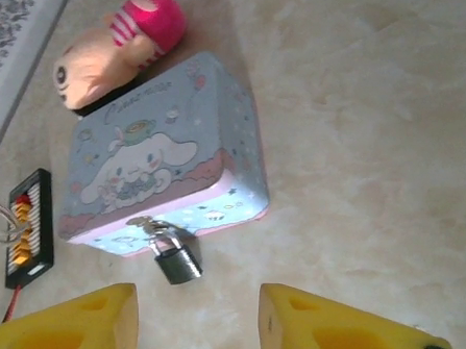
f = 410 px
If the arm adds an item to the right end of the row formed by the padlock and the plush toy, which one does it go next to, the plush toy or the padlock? the padlock
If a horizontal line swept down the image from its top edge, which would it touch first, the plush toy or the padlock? the plush toy
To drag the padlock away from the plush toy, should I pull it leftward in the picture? no
